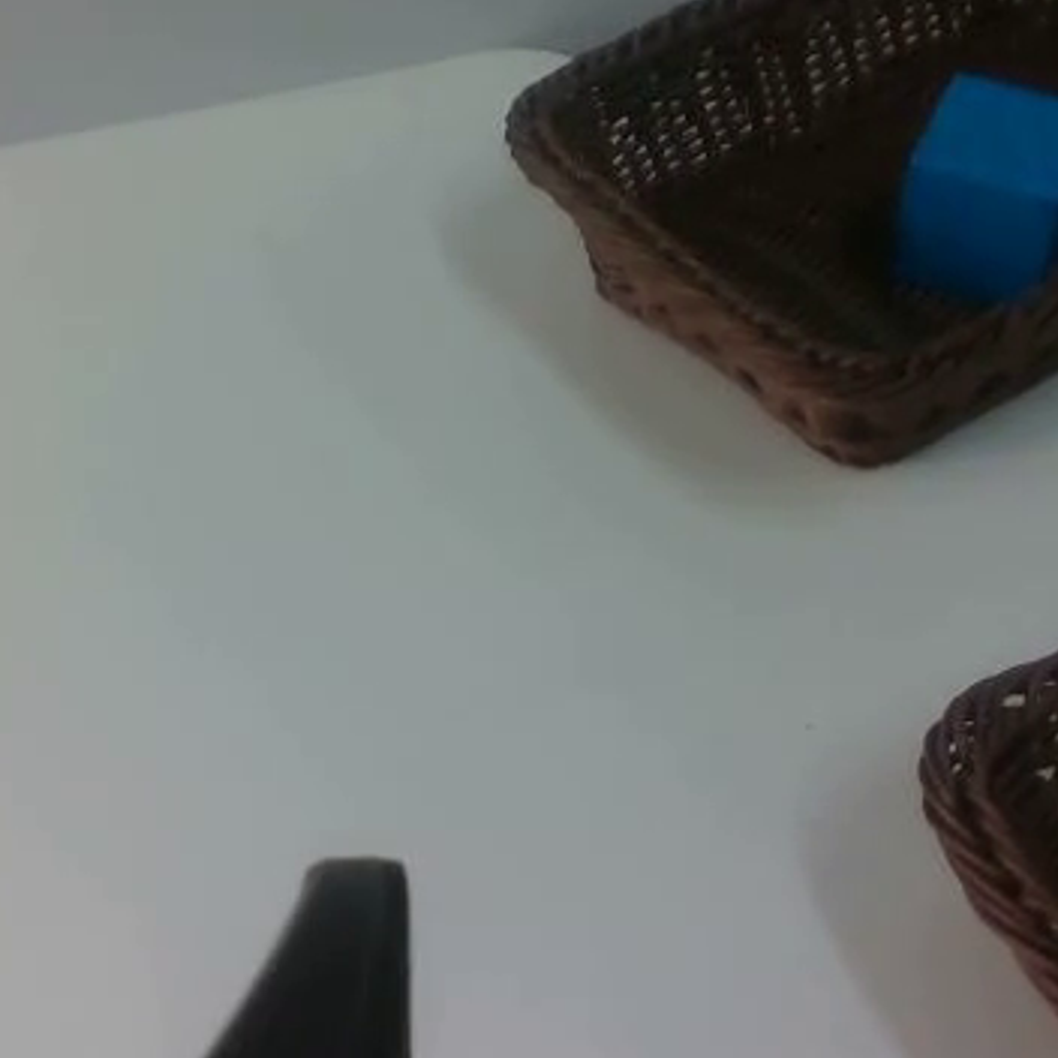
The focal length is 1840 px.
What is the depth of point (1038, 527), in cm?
57.4
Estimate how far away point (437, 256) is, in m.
0.690
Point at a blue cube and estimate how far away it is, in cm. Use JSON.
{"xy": [996, 184], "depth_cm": 58.3}
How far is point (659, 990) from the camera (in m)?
0.479
